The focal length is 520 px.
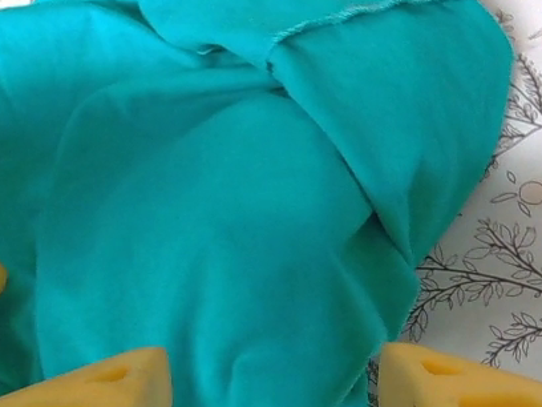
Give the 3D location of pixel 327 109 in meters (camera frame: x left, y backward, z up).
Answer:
(-0.018, -0.161, 0.029)

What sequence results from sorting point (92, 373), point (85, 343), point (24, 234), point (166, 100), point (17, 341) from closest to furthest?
point (92, 373) → point (85, 343) → point (166, 100) → point (17, 341) → point (24, 234)

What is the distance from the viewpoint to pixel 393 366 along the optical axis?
0.279ft

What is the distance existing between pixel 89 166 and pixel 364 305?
0.12 m

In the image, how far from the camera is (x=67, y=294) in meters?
0.18

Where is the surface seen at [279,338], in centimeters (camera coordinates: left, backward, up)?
(-0.2, -14.7, -3.7)

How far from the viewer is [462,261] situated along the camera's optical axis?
192 millimetres

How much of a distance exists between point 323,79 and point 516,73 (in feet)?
0.29

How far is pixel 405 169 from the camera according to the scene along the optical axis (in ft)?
0.53

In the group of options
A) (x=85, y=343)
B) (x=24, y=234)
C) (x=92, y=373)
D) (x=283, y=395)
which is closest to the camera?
(x=92, y=373)

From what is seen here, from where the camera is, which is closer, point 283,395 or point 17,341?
point 283,395

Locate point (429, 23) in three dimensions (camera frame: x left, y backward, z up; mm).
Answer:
(-58, -185, 65)

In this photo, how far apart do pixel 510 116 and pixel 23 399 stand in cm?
18.9

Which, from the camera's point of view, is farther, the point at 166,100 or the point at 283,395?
the point at 166,100

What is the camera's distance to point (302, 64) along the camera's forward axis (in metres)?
0.17

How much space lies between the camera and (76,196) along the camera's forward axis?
205 millimetres

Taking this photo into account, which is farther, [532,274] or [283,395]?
[532,274]

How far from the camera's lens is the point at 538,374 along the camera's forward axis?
0.563 ft

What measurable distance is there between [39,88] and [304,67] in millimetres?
163

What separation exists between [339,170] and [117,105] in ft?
0.34

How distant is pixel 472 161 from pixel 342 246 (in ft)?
0.22

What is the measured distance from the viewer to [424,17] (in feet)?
0.61

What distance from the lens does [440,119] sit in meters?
0.17
